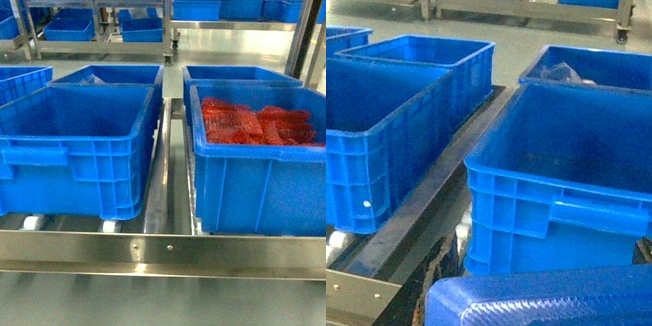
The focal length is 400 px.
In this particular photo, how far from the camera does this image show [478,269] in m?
0.504

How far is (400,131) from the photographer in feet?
2.056

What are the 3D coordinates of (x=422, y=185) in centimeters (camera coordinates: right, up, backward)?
(-11.5, -3.8, -69.6)

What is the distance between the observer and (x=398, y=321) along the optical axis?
68 mm

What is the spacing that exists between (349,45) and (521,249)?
3.322ft

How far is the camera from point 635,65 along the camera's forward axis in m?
1.163

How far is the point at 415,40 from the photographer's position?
51.97 inches

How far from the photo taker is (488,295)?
61 mm

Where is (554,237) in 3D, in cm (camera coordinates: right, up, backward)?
(7.5, -8.6, -45.4)

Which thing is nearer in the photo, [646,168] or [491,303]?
[491,303]

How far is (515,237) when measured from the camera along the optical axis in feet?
1.539

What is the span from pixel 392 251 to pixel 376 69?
0.521 metres

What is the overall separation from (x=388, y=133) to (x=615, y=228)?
34.5 cm

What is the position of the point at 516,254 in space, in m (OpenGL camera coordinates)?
(0.033, -0.111, -0.481)

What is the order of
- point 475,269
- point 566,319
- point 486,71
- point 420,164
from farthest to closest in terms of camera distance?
point 486,71
point 420,164
point 475,269
point 566,319

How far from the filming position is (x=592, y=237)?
44.2 cm

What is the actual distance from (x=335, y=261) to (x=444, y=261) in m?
0.535

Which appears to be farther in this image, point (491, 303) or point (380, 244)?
point (380, 244)

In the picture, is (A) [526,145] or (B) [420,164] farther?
(A) [526,145]

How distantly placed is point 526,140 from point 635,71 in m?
0.538

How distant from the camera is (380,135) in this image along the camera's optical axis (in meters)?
0.558

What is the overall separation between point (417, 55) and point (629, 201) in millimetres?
1074

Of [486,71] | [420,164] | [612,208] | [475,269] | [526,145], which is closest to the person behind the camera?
[612,208]
